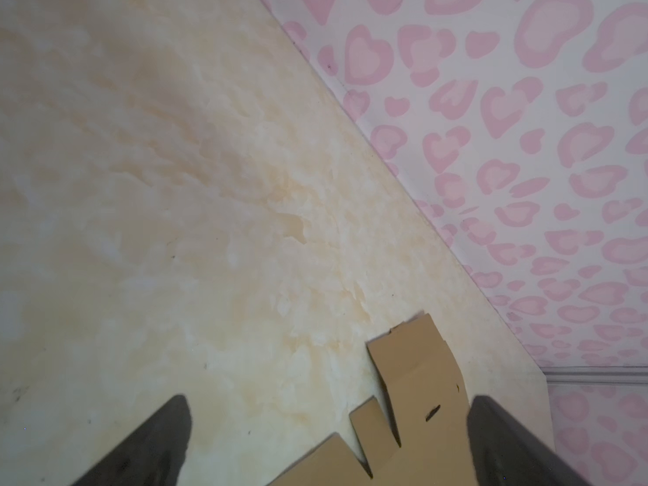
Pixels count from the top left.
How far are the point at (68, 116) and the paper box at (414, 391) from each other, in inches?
approx. 16.0 inches

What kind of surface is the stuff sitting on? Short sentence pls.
It's a glossy cream and beige surface with a marbled look.

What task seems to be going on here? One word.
Grasping

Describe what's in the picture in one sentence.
Two dark, blurry gripper fingers reach in from the bottom edge toward a piece of brown cardboard with flaps, which lies on a cream marbled surface beside a white wall or sheet with pink hearts.

